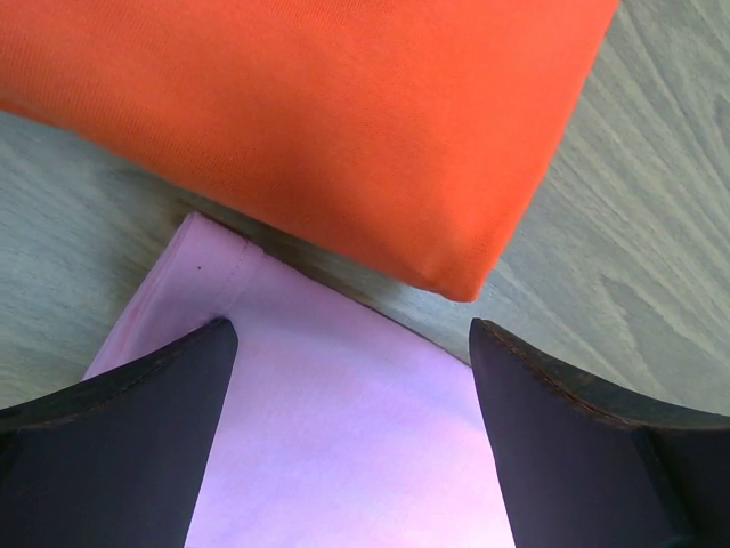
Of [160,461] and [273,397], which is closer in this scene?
[160,461]

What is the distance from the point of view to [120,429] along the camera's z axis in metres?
0.08

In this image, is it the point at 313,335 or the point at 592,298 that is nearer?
the point at 313,335

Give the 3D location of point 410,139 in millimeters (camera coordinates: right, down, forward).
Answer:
(11, -38, 120)

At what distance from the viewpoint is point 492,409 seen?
128 mm

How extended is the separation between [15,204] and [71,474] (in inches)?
3.55

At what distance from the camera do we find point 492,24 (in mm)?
116

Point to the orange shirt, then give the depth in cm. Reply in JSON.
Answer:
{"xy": [331, 114], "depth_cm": 11.0}

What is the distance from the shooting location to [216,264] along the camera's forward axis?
139 millimetres

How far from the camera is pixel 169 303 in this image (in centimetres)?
13.9

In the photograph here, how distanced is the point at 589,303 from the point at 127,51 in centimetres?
20.2

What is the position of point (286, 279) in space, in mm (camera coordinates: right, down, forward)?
(-27, 0, 150)

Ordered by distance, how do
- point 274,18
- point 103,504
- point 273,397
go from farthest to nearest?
point 273,397, point 274,18, point 103,504

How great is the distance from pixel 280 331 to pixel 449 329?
7.1 cm

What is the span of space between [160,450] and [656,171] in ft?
0.72

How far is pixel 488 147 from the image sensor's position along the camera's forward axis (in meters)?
0.13

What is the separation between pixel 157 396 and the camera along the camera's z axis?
0.10 metres

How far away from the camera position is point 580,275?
201mm
